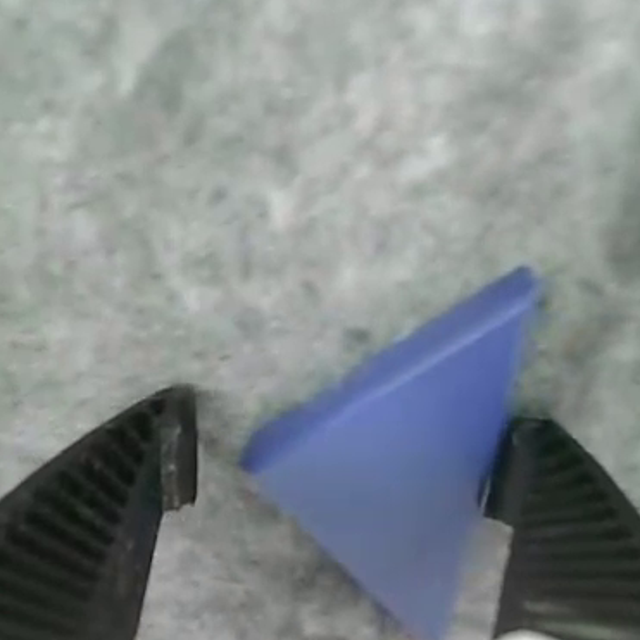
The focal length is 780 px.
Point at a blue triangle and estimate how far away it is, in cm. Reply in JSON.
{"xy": [376, 466], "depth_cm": 12.1}
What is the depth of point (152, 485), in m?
0.11
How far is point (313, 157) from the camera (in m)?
0.11
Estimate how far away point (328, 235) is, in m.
0.11
